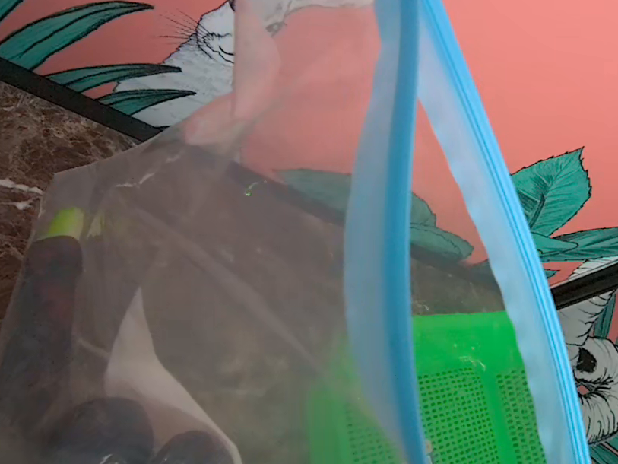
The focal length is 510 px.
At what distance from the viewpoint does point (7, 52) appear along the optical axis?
53.2 cm

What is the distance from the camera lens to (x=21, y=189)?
1.573 ft

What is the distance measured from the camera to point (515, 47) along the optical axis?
1.495ft

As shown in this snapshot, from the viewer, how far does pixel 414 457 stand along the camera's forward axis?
76 millimetres

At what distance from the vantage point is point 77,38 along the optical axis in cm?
51.1

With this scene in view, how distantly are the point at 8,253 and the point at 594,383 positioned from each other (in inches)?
30.95

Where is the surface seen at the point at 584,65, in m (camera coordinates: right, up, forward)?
(0.276, 0.159, 0.460)

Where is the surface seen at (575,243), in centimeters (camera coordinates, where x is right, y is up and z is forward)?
(42.3, -1.8, 74.3)

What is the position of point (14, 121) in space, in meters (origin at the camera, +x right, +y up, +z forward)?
(-0.230, 0.087, 0.497)

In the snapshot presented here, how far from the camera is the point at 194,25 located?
0.489 m

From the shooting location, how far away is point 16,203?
0.474 metres

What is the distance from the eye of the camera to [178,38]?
0.500 metres

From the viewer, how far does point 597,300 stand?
32.01 inches
